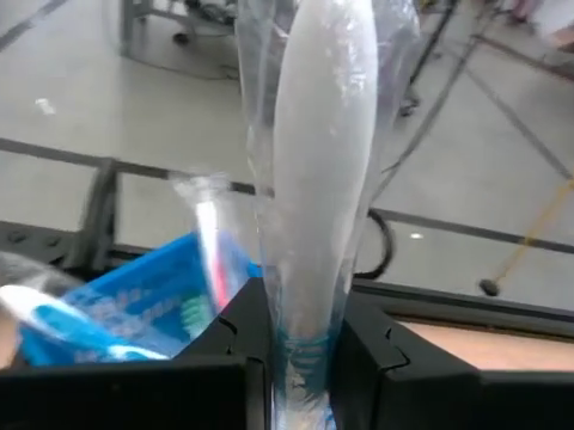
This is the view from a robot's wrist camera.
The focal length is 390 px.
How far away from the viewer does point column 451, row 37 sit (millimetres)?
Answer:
4794 mm
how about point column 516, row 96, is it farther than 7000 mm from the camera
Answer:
No
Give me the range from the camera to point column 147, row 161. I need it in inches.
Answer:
64.5 in
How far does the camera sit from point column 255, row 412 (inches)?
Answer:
1.6 in
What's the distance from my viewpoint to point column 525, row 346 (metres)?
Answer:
0.322 m
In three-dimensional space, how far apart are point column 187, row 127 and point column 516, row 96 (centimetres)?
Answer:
333.6 cm
